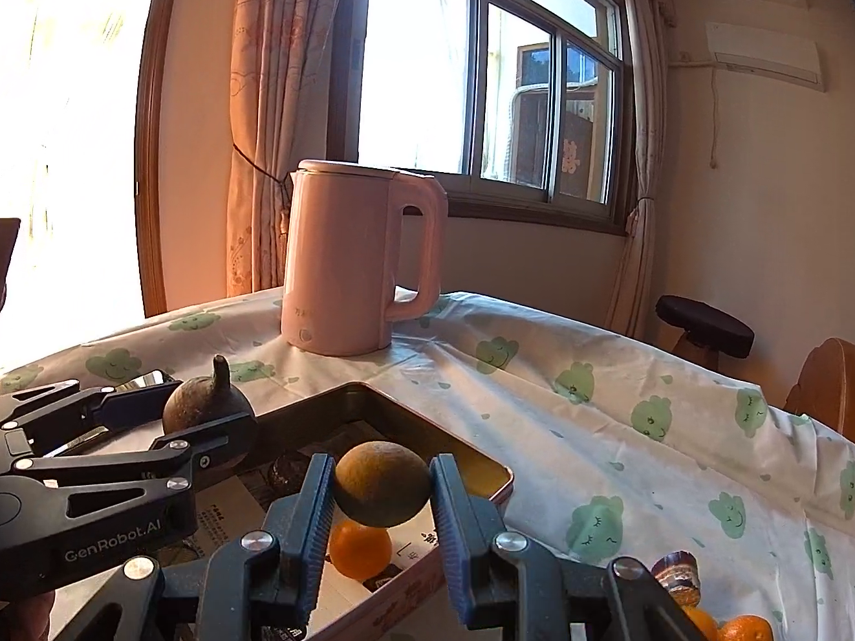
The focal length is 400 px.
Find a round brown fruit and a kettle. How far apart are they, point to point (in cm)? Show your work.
Round brown fruit: at (383, 484), depth ≈ 10.5 cm
Kettle: at (340, 306), depth ≈ 43.5 cm
Difference across the image ≈ 10.5 cm
Depth difference = 43.5 − 10.5 = 33.0 cm
Distance = √(difference across the image² + depth difference²) = √(10.5² + 33.0²) = 34.6 cm
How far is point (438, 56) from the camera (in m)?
1.142
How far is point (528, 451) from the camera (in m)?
0.305
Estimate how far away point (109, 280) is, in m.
0.914
